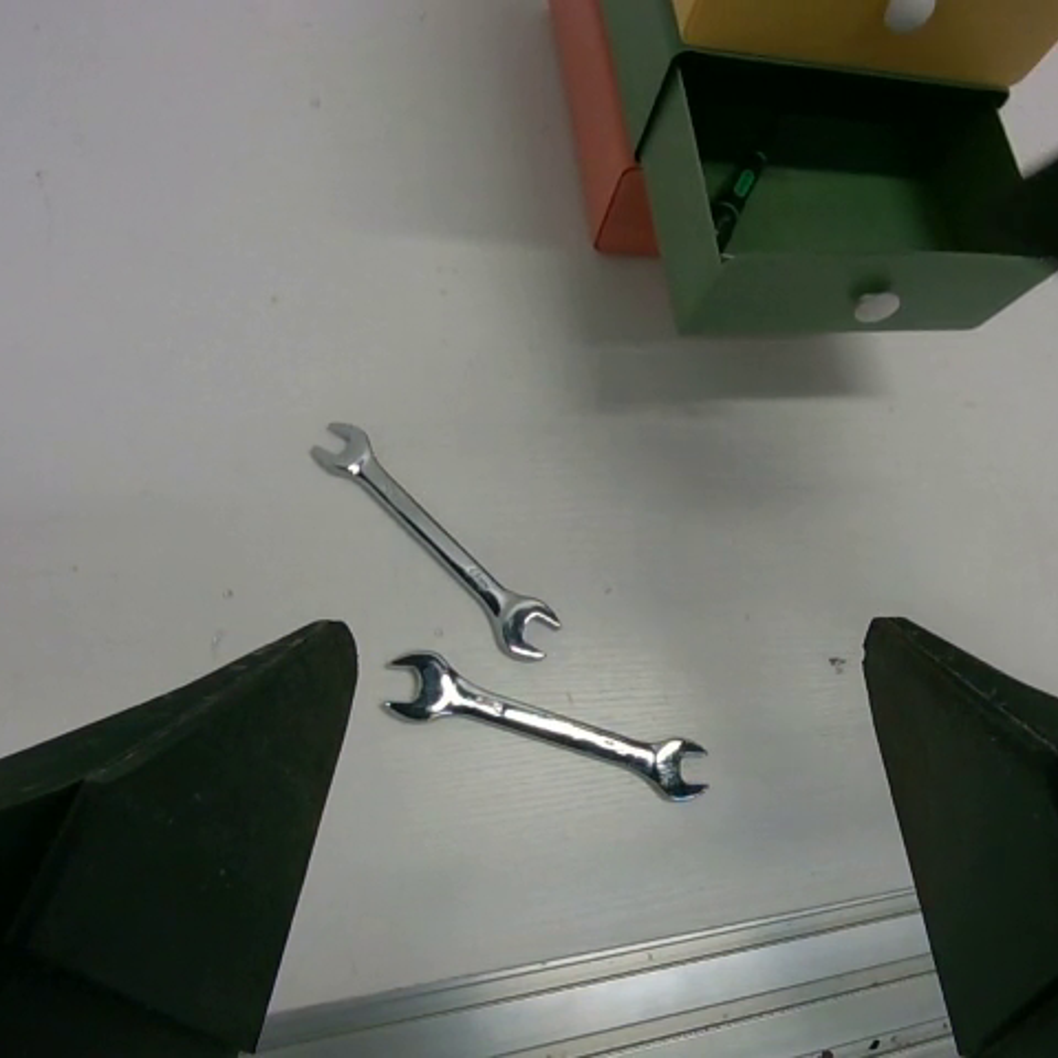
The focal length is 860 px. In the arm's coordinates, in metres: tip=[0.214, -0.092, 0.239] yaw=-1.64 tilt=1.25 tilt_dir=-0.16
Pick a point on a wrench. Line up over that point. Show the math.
Wrench: pixel (510, 611)
Spot straight below the gripper: (464, 772)
Gap right in the image ≈ 0.017 m
Gap up in the image ≈ 0.075 m
Image right, in the arm's axes = (cos(yaw), sin(yaw)) = (cos(-1.64), sin(-1.64)) = (-0.069, -0.998)
Image up, in the arm's axes = (-sin(yaw), cos(yaw)) = (0.998, -0.069)
Move = gap right × image right + gap up × image up = 0.017 × (-0.069, -0.998) + 0.075 × (0.998, -0.069) = (0.074, -0.022) m
Goal = tip + move = (0.214, -0.092) + (0.074, -0.022) = (0.288, -0.114) m
Length of the move = √(0.074² + (-0.022)²) = 0.077 m
Already lined up (within 0.02 m)? 0.077 ≥ 0.02, so no
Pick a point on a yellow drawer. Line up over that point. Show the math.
Yellow drawer: pixel (979, 42)
Spot straight below the gripper: (464, 772)
Gap right in the image ≈ 0.199 m
Gap up in the image ≈ 0.321 m
Image right, in the arm's axes = (cos(yaw), sin(yaw)) = (cos(-1.64), sin(-1.64)) = (-0.069, -0.998)
Image up, in the arm's axes = (-sin(yaw), cos(yaw)) = (0.998, -0.069)
Move = gap right × image right + gap up × image up = 0.199 × (-0.069, -0.998) + 0.321 × (0.998, -0.069) = (0.307, -0.221) m
Goal = tip + move = (0.214, -0.092) + (0.307, -0.221) = (0.521, -0.313) m
Length of the move = √(0.307² + (-0.221)²) = 0.378 m
Already lined up (within 0.02 m)? 0.378 ≥ 0.02, so no
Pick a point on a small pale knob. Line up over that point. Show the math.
Small pale knob: pixel (871, 307)
Spot straight below the gripper: (464, 772)
Gap right in the image ≈ 0.173 m
Gap up in the image ≈ 0.218 m
Image right, in the arm's axes = (cos(yaw), sin(yaw)) = (cos(-1.64), sin(-1.64)) = (-0.069, -0.998)
Image up, in the arm's axes = (-sin(yaw), cos(yaw)) = (0.998, -0.069)
Move = gap right × image right + gap up × image up = 0.173 × (-0.069, -0.998) + 0.218 × (0.998, -0.069) = (0.206, -0.188) m
Goal = tip + move = (0.214, -0.092) + (0.206, -0.188) = (0.420, -0.280) m
Length of the move = √(0.206² + (-0.188)²) = 0.279 m
Already lined up (within 0.02 m)? 0.279 ≥ 0.02, so no
